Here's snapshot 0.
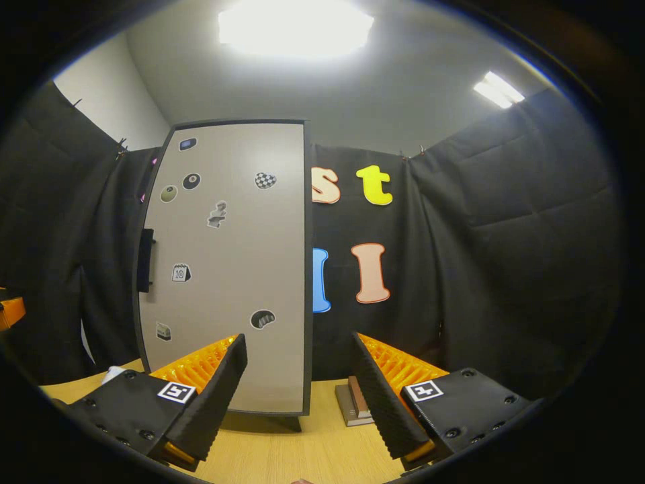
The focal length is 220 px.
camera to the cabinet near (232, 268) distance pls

roughly 0.380 metres

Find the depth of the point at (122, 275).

roughly 0.648 metres

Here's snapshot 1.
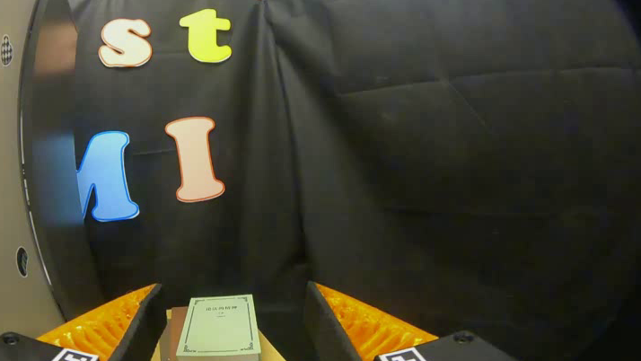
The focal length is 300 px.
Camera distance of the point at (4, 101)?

roughly 0.159 metres

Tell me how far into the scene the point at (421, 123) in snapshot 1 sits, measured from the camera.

roughly 0.679 metres

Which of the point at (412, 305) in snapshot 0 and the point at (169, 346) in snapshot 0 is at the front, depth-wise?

the point at (169, 346) in snapshot 0

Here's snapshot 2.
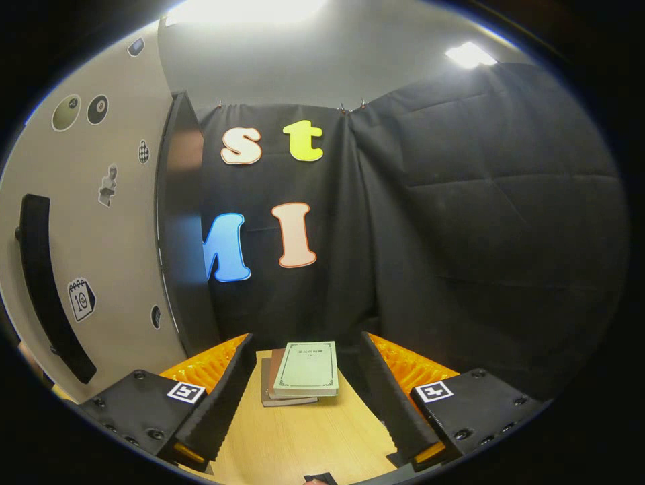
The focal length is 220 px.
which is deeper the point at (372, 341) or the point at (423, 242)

the point at (423, 242)

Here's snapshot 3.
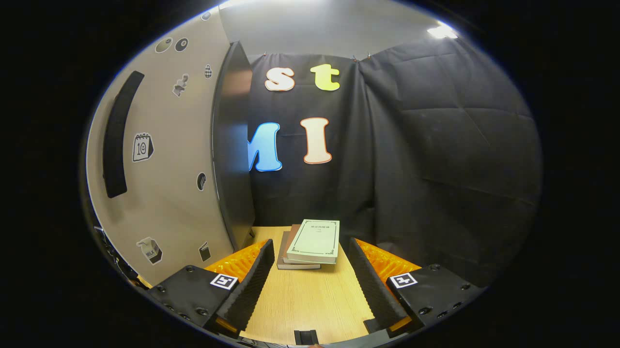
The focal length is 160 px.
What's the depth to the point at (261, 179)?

roughly 0.819 metres

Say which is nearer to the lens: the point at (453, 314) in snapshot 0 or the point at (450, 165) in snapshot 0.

the point at (453, 314) in snapshot 0

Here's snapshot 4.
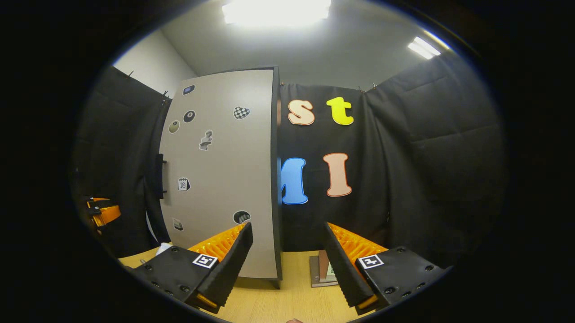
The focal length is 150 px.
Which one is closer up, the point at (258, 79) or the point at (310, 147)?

the point at (258, 79)

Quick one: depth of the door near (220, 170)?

roughly 0.325 metres

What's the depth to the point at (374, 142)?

roughly 0.826 metres

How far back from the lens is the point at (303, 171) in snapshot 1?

roughly 0.871 metres

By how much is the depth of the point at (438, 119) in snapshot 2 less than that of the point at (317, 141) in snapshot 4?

0.306 metres

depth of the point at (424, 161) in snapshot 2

roughly 0.656 metres

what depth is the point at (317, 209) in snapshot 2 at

roughly 0.922 metres

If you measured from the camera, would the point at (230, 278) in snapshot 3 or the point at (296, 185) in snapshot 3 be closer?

the point at (230, 278) in snapshot 3

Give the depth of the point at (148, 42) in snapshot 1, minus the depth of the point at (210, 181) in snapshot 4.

0.412 metres

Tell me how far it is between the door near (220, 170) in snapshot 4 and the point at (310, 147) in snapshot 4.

roughly 0.646 metres

